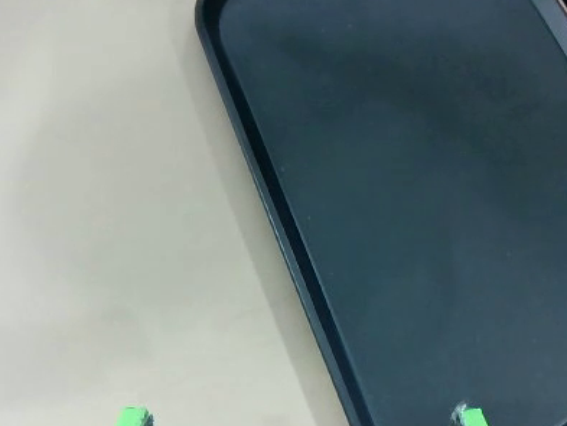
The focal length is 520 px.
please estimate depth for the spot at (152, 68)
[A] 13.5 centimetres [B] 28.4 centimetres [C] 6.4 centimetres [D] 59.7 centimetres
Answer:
[B] 28.4 centimetres
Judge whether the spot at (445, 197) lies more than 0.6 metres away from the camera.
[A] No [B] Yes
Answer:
[A] No
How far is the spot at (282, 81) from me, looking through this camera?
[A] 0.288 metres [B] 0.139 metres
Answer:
[A] 0.288 metres
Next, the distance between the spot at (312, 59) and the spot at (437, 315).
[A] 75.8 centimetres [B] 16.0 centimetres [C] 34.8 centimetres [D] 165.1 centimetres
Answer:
[B] 16.0 centimetres
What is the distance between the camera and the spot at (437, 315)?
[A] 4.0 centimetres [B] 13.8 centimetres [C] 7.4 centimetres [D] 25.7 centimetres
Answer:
[D] 25.7 centimetres
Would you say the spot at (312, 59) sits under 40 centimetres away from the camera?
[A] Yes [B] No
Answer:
[A] Yes
